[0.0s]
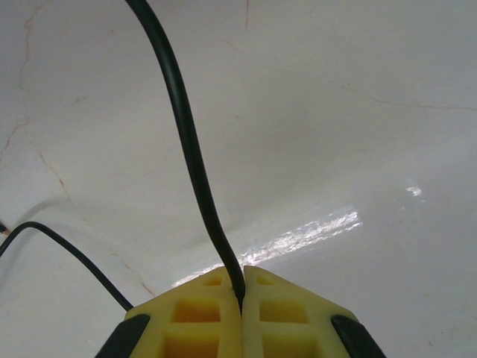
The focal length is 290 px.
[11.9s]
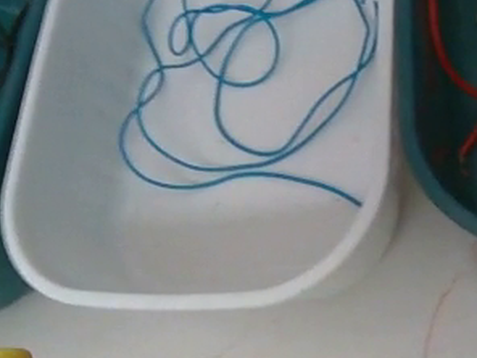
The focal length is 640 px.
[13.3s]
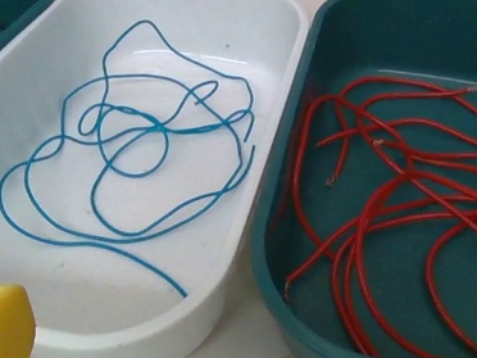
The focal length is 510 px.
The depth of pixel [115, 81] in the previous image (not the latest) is 333 mm.
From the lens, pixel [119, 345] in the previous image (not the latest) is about 306 mm away.
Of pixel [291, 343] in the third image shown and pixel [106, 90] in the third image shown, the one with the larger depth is pixel [106, 90] in the third image shown.
